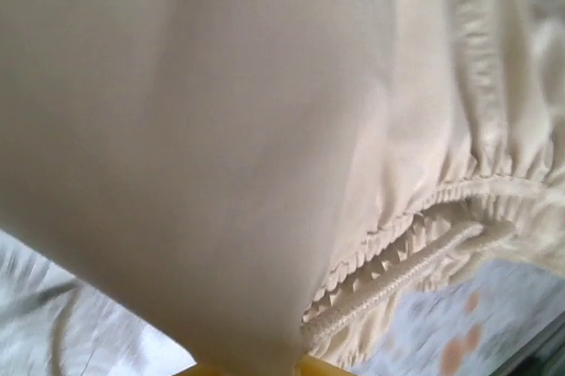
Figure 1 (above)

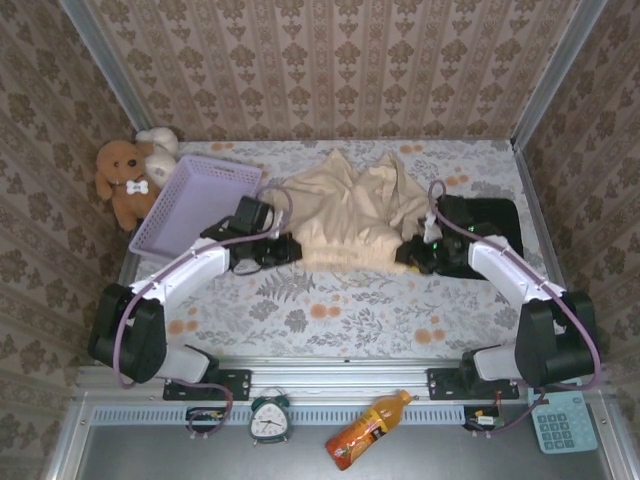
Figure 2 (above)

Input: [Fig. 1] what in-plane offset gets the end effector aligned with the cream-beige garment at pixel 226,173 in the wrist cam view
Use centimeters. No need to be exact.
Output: 1 centimeter to the left, 4 centimeters up
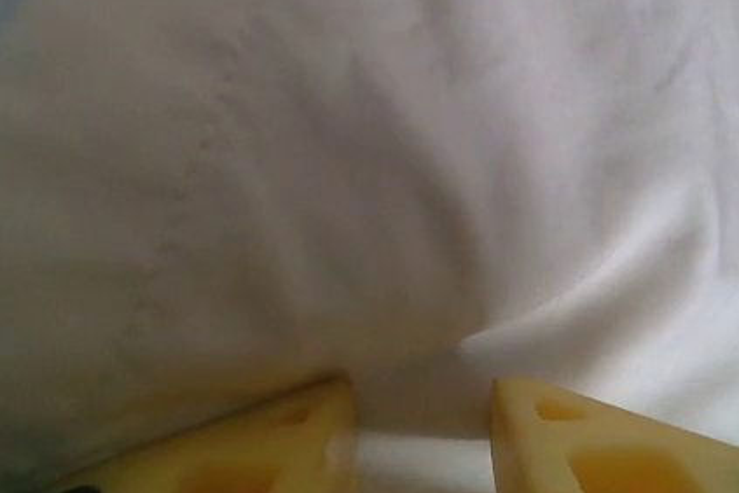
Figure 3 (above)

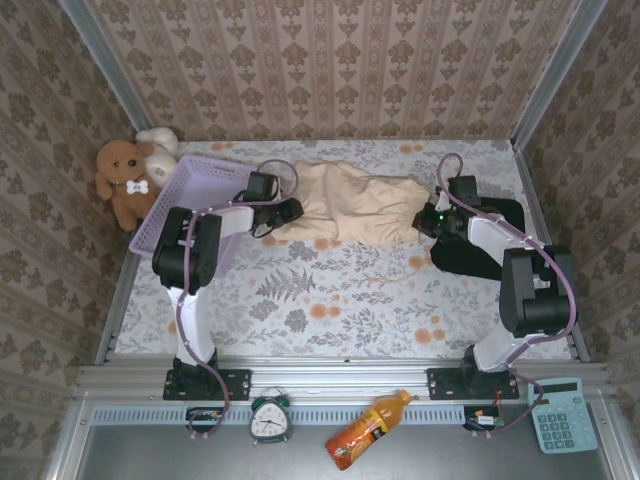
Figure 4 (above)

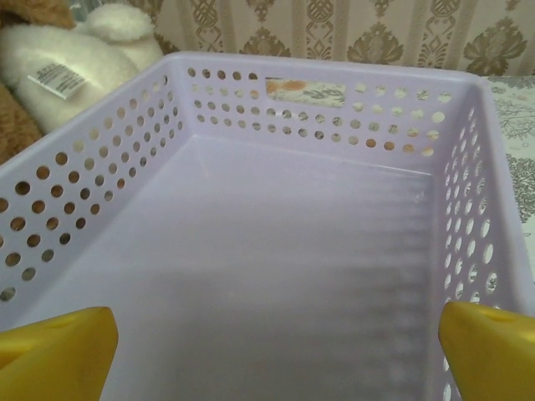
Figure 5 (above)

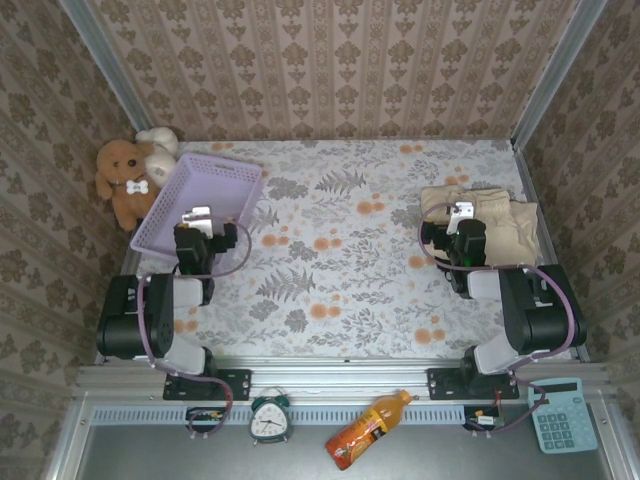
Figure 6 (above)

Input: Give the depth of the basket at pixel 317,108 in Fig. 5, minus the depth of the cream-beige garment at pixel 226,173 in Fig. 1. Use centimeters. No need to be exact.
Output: 18 centimeters
